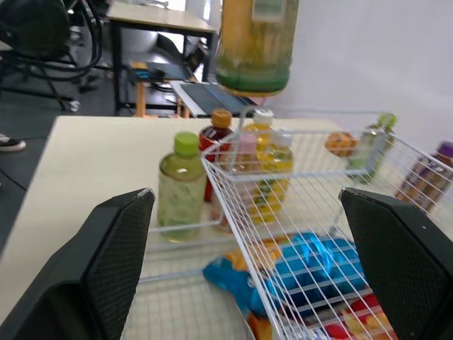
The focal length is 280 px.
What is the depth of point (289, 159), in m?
0.399
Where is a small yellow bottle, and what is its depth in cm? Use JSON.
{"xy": [277, 161], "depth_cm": 39.2}
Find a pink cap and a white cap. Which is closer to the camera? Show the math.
Pink cap: at (248, 144), depth: about 35.0 cm
White cap: at (263, 116), depth: about 42.7 cm
Depths: 35.0 < 42.7
Closer to the camera: pink cap
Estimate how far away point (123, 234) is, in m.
0.073
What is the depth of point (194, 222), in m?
0.379
